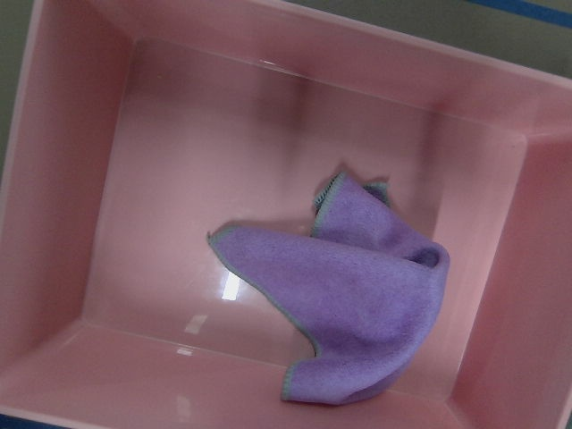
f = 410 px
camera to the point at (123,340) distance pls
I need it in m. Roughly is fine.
About 0.31m.
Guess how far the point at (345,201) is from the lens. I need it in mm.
About 292mm.
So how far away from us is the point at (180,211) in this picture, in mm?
About 309mm.
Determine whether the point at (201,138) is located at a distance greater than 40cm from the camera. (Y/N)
N.
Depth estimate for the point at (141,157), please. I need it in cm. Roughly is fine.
About 30cm.
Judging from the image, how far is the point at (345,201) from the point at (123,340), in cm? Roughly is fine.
About 20cm.
